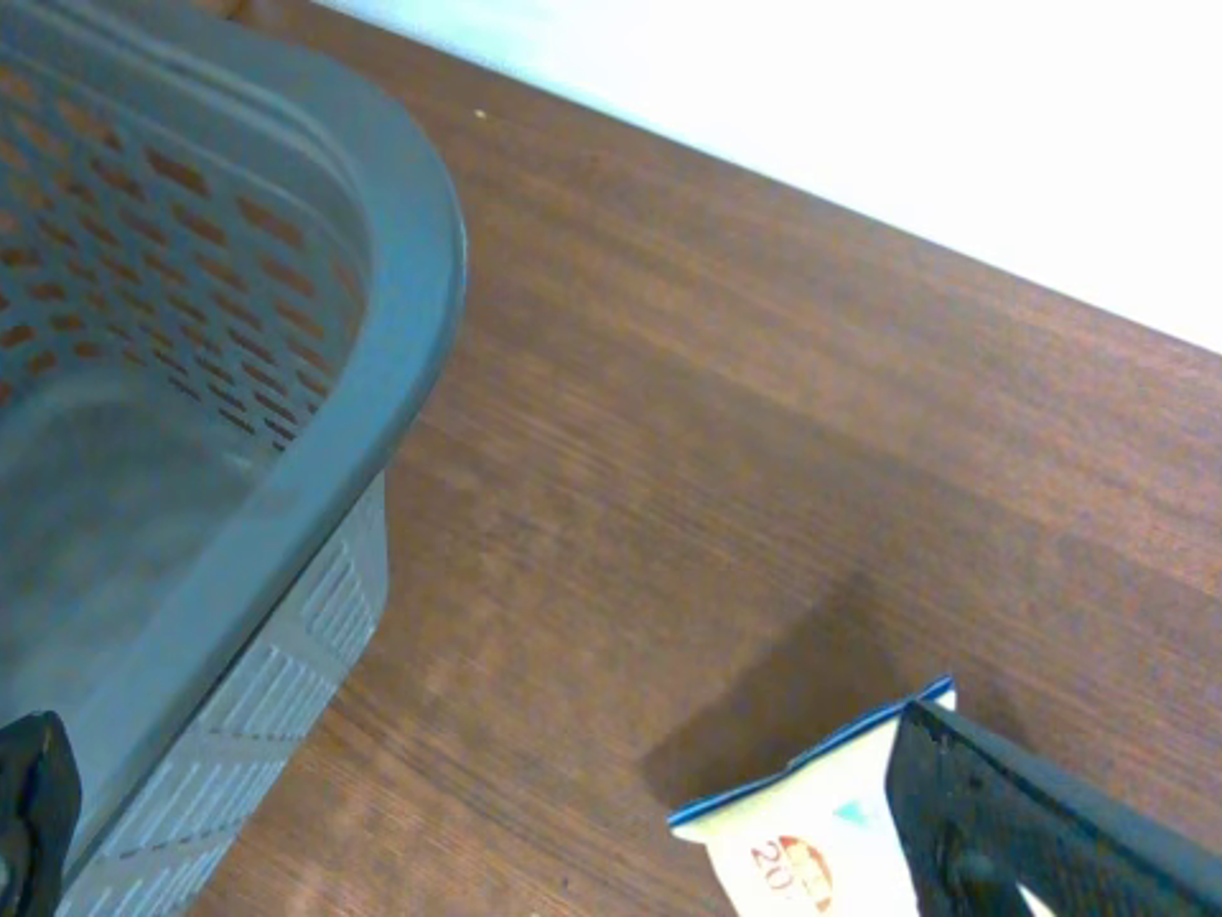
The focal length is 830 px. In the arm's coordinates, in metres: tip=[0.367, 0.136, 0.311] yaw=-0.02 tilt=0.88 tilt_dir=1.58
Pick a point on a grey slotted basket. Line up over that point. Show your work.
Grey slotted basket: pixel (413, 243)
Going straight down, the gripper lands at: (507, 813)
Offset right in the picture: about -0.017 m
Offset up in the picture: about 0.103 m
Picture right, in the arm's axes = (cos(yaw), sin(yaw)) = (cos(-0.02), sin(-0.02)) = (1.000, -0.020)
Picture up, in the arm's axes = (-sin(yaw), cos(yaw)) = (0.020, 1.000)
Move = offset right * picture right + offset up * picture up = -0.017 * (1.000, -0.020) + 0.103 * (0.020, 1.000) = (-0.015, 0.103) m
Target = tip + move = (0.367, 0.136) + (-0.015, 0.103) = (0.352, 0.239) m
Length of the move = sqrt((-0.015)^2 + 0.103^2) = 0.104 m
Already lined up (within 0.02 m)? 0.104 >= 0.02, so no
